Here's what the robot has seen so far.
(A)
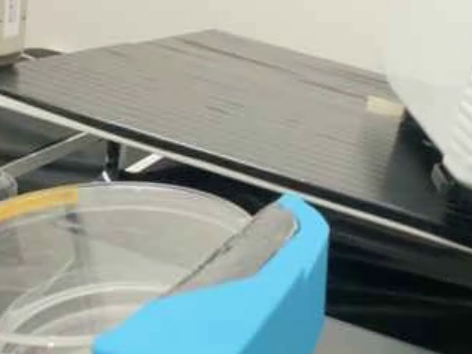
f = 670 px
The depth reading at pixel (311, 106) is 67.4 cm.
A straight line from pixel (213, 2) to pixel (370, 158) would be 65.6 cm long.
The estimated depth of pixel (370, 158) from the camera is 52.5 cm.
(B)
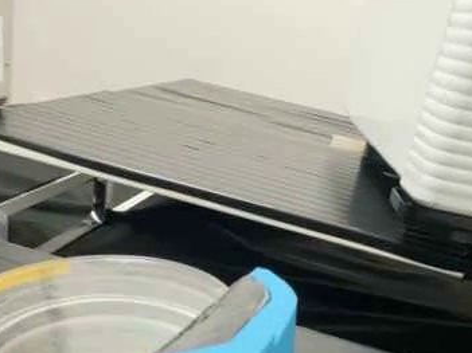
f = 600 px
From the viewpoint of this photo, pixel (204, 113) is 76.6 cm away.
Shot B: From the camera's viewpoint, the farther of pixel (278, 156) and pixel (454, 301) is pixel (454, 301).
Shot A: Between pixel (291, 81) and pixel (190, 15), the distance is 39.3 cm.
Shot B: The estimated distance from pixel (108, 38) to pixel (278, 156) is 65.0 cm.
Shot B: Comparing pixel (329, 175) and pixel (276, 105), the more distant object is pixel (276, 105).
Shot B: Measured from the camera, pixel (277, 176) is 51.7 cm away.
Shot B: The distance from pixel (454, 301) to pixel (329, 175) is 32.9 cm.
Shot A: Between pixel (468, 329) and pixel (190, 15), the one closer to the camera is pixel (468, 329).
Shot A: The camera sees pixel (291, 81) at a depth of 79.1 cm.
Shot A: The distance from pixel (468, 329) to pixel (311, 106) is 27.7 cm.
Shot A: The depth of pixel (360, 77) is 92.3 cm.
